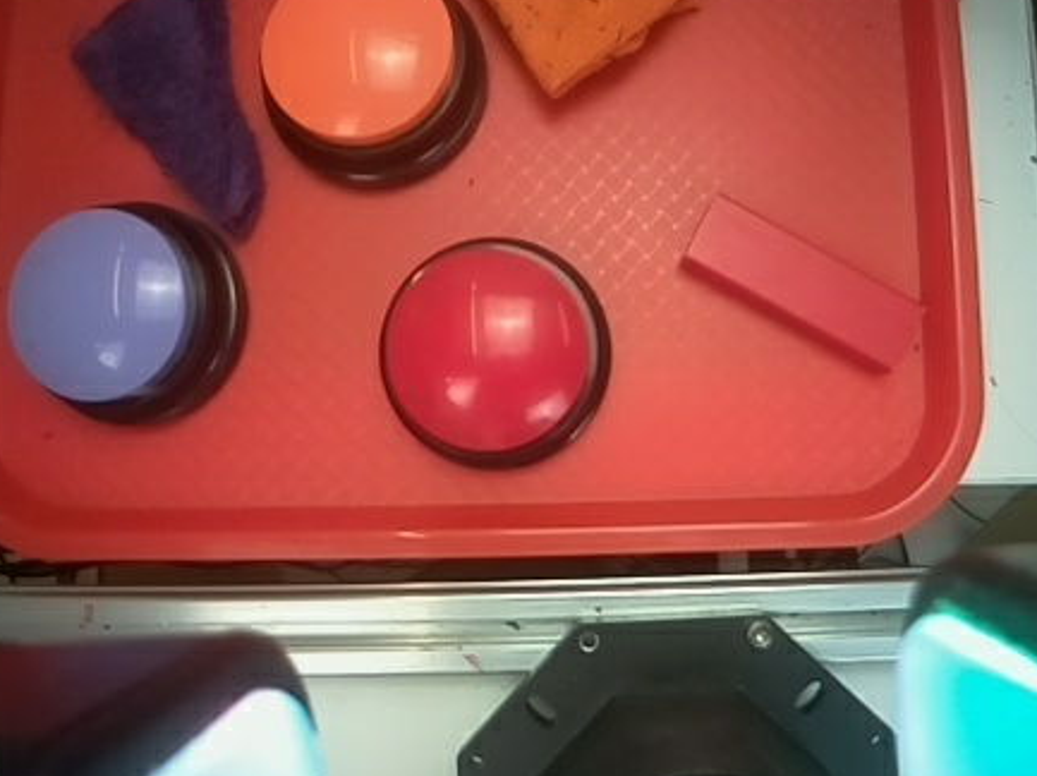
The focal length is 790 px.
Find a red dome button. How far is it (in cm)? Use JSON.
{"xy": [492, 346], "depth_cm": 28.8}
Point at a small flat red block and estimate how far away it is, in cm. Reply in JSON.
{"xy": [801, 281], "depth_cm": 29.8}
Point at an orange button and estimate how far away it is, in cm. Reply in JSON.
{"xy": [367, 53], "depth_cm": 28.7}
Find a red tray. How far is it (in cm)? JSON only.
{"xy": [846, 461], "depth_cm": 31.5}
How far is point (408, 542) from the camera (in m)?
0.299
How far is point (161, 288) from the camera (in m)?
0.287
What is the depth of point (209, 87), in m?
0.306
